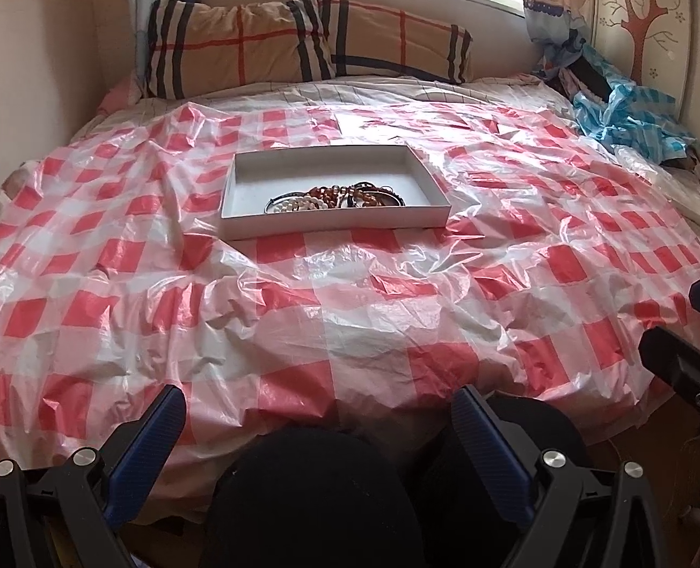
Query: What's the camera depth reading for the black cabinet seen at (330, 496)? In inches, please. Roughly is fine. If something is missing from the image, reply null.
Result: null
Query: Work out whether the shallow white box seen at (244, 183) or the spot at (460, 153) is the more distant one. If something is missing from the image, reply null.
Result: The spot at (460, 153).
Query: Farther one, the spot at (512, 279) or the spot at (108, 474)?
Result: The spot at (512, 279).
